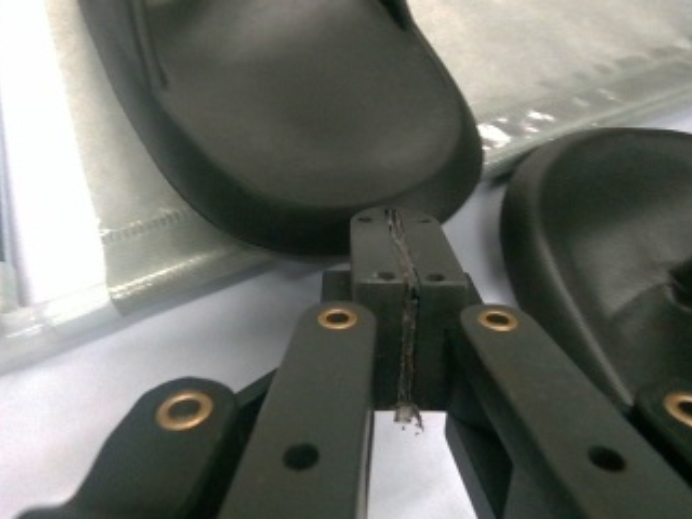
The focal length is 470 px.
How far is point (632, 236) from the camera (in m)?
0.129
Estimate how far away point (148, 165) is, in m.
0.153
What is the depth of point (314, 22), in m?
0.151
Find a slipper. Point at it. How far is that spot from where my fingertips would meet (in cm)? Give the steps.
Where the fingertips would meet: at (401, 268), depth ~ 11.2 cm
Slipper: at (299, 115), depth ~ 12.5 cm
Forward = object depth - fingertip depth = 12.5 - 11.2 = 1.3 cm
Right of the fingertips ~ -2.6 cm
Down from the fingertips ~ -4.0 cm
Straight-line distance = sqrt(forward**2 + right**2 + down**2) = sqrt(1.3**2 + (-2.6)**2 + (-4.0)**2) = 4.9 cm
